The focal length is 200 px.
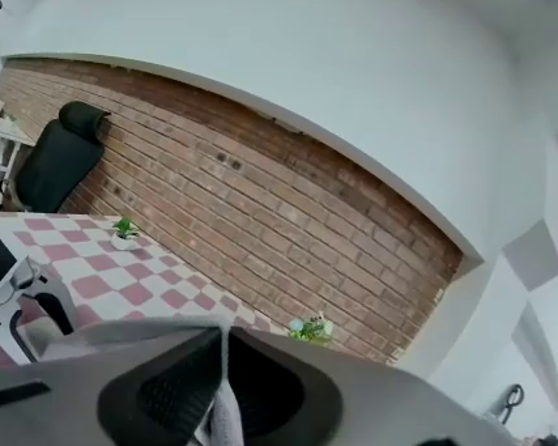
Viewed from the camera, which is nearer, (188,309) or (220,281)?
(188,309)

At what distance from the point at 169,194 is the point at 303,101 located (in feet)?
2.06

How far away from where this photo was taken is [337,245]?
0.76 m

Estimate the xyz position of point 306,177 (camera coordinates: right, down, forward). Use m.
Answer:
(0.107, -0.174, 0.760)

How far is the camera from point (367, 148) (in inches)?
24.99

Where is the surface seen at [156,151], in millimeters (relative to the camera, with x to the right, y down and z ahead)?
(-526, -329, 731)

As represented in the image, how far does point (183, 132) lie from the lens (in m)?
0.74

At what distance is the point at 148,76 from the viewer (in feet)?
2.40

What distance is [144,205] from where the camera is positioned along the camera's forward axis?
0.72m

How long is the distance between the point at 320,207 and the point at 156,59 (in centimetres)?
94.0

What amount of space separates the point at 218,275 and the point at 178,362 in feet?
2.37

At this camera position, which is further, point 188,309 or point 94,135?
point 94,135

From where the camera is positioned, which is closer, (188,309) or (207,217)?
(188,309)

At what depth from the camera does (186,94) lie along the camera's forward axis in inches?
29.14

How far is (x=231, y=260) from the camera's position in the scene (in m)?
0.74

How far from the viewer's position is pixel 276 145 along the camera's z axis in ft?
2.48

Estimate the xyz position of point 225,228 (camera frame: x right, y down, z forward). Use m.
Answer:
(-0.206, 0.020, 0.742)

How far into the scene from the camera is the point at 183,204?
2.408ft

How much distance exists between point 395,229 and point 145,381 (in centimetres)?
89.2

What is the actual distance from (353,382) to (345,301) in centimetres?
78.9

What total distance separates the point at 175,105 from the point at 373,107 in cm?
80.3
